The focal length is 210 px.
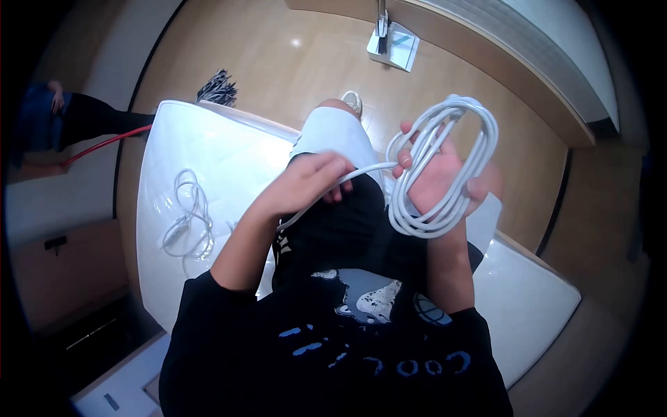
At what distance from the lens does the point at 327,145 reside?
389mm

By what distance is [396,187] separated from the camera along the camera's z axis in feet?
0.816

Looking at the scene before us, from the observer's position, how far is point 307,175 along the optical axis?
0.271m

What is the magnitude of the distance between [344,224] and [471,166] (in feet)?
0.790

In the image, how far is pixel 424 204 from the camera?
27.8cm

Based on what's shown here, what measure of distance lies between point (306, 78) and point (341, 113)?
2.322 ft

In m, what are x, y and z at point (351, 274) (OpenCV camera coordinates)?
(0.030, 0.106, 0.314)

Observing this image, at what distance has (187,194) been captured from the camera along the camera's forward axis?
572 mm

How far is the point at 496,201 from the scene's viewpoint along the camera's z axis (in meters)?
0.352

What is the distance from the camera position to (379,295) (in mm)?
306

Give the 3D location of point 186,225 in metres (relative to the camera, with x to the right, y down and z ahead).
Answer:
(-0.488, 0.069, 0.596)

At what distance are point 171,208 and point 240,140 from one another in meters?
0.370

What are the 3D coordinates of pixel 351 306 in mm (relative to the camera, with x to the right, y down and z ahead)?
(30, 150, 287)

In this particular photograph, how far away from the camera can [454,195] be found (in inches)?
9.51

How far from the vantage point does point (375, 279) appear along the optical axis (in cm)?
31.5

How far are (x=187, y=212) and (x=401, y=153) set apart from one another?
0.640m
